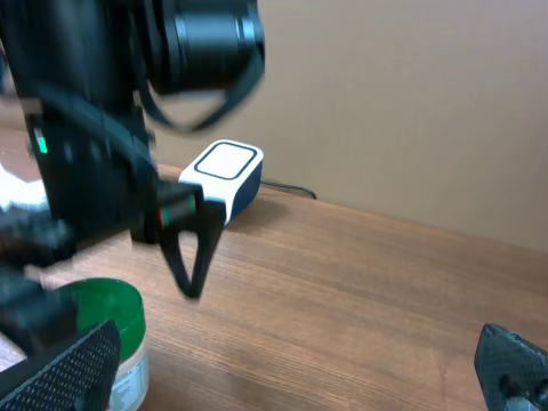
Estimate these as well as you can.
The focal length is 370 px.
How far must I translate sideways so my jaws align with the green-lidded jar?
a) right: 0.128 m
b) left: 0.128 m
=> b)
